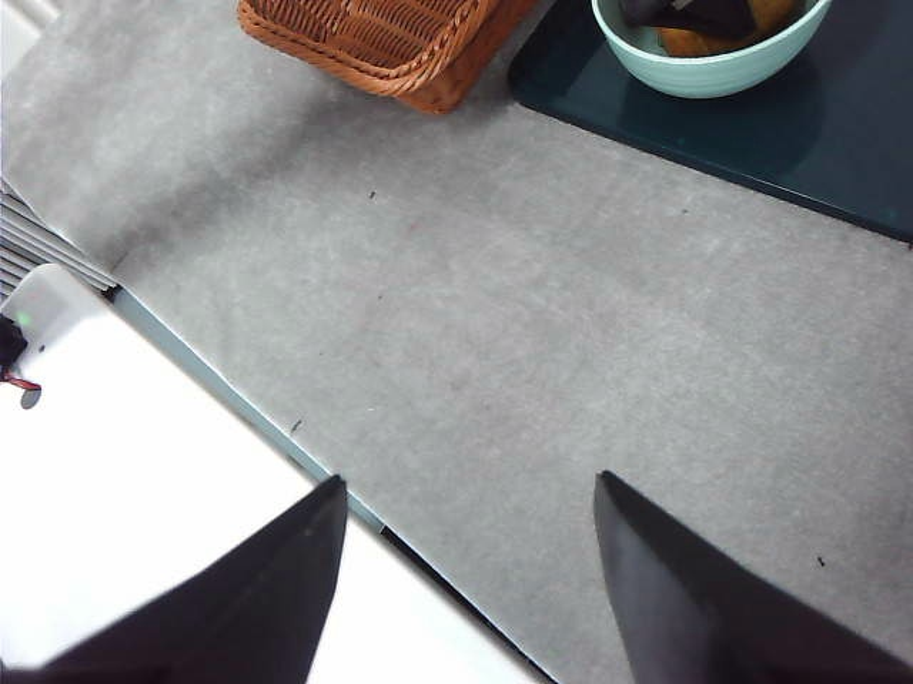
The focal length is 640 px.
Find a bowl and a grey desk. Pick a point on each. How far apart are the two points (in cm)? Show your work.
Bowl: pixel (699, 64), depth ~ 29.9 cm
Grey desk: pixel (571, 315), depth ~ 34.3 cm
Gap across the image ~ 12.6 cm
Depth gap = 34.3 - 29.9 = 4.4 cm
Total distance = sqrt(gap across the image**2 + depth gap**2) = sqrt(12.6**2 + 4.4**2) = 13.3 cm
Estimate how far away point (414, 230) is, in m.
0.40
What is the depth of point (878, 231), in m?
0.30
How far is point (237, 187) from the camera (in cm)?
47.3
